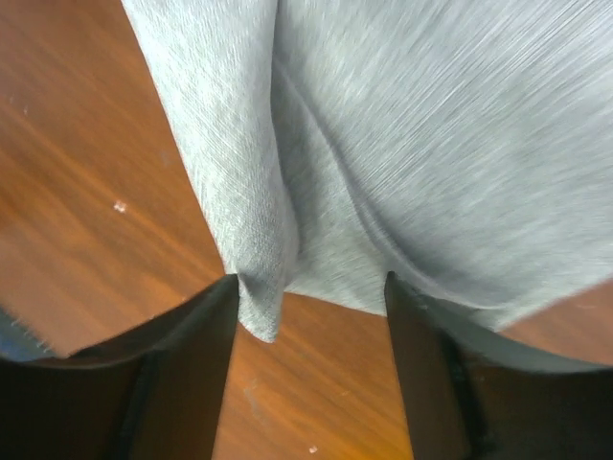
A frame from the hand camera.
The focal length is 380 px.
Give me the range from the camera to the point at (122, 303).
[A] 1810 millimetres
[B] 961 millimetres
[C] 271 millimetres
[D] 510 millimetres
[C] 271 millimetres
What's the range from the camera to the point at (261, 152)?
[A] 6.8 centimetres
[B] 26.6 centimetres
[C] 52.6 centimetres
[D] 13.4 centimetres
[D] 13.4 centimetres
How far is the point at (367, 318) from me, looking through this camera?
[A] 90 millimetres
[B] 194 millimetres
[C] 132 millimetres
[B] 194 millimetres
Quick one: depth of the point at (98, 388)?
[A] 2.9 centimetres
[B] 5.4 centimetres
[B] 5.4 centimetres
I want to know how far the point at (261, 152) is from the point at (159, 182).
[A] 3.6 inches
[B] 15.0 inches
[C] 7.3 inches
[A] 3.6 inches
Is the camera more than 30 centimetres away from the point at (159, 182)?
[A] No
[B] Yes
[A] No
